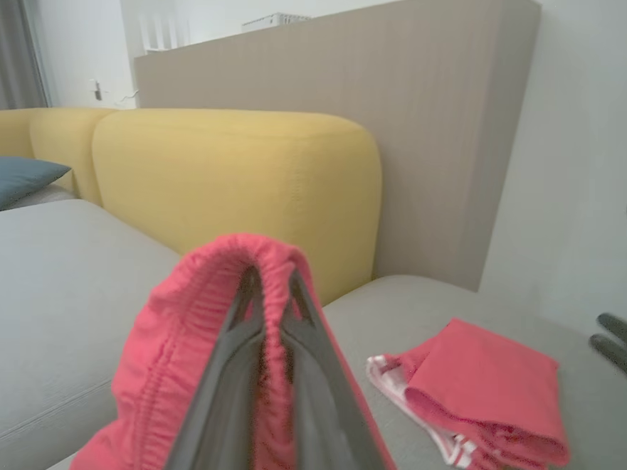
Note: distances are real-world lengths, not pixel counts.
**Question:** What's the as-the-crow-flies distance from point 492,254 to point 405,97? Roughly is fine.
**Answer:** About 0.49 meters, straight-line.

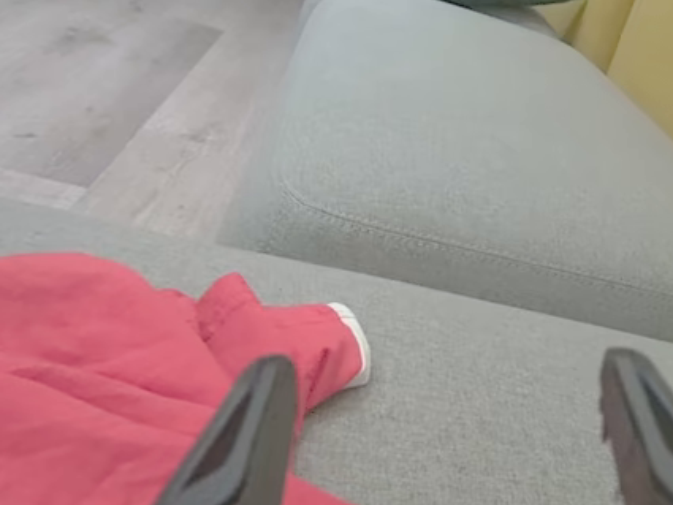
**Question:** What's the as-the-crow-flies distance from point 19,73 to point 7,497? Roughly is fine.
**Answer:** About 1.60 meters, straight-line.

